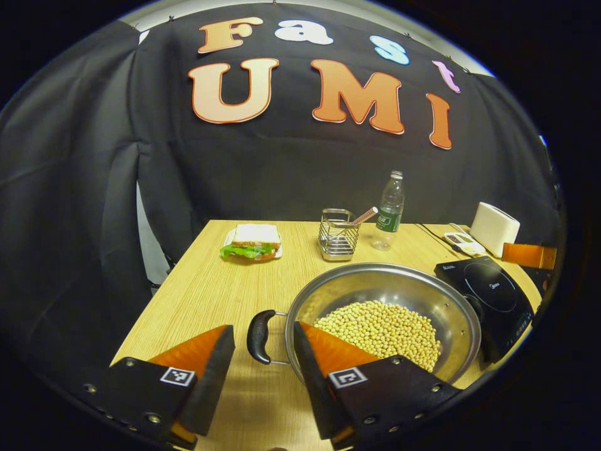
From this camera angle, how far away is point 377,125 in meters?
0.606

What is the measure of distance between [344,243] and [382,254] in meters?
0.127

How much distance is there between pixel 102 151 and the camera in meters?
0.328

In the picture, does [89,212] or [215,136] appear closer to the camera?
[89,212]

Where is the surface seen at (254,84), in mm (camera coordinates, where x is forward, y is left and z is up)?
(506, 121, 547)

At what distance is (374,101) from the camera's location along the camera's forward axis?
556 mm

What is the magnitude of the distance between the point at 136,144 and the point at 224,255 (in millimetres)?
560

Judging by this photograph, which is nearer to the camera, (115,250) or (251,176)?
(115,250)

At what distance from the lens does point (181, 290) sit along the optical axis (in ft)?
0.965

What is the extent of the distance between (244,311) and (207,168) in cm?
59.5

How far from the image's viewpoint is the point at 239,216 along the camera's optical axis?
0.759 meters

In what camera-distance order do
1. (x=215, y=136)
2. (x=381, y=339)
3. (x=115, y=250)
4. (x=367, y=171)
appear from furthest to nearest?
(x=367, y=171) > (x=215, y=136) > (x=115, y=250) > (x=381, y=339)

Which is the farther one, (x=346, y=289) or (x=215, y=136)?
(x=215, y=136)

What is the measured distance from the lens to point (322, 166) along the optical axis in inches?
27.06

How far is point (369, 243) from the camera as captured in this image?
0.546 m

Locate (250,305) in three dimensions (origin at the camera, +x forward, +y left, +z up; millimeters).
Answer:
(297, 78, -150)

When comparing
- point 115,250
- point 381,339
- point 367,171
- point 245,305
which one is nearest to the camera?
point 381,339

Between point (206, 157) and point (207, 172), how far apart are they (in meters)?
0.065

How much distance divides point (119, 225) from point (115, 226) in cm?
1.8

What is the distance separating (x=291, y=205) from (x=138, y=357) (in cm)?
69.5

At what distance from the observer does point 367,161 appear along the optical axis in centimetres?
67.6

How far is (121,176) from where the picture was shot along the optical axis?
41.8 centimetres

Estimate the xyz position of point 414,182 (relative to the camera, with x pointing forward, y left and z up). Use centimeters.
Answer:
(70.5, -47.5, 19.4)
